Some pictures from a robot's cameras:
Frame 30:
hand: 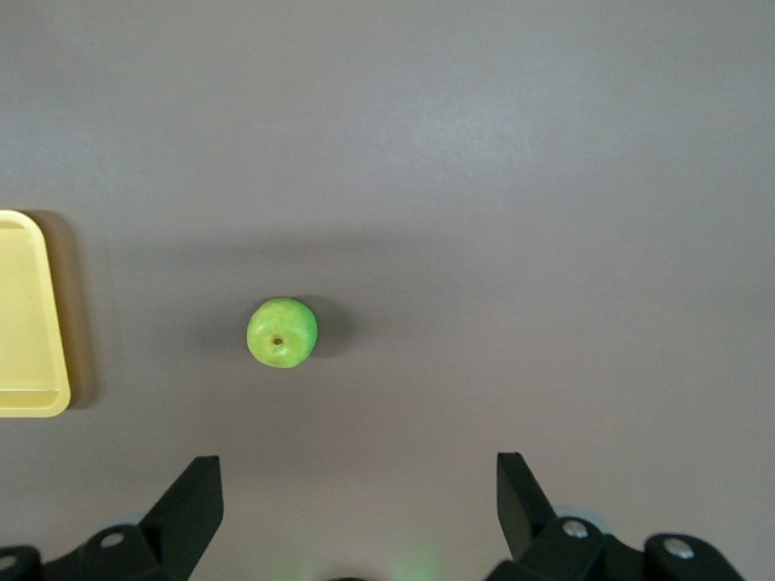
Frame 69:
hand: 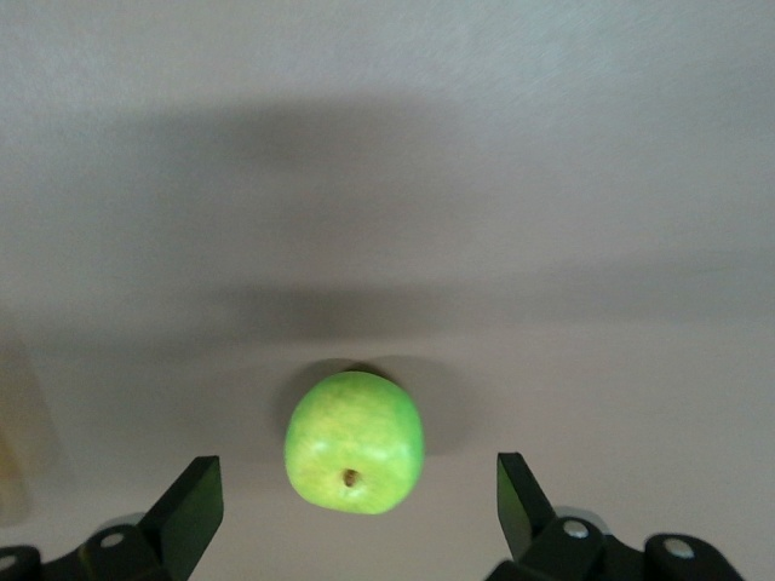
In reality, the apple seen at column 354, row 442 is 3.1 inches wide.
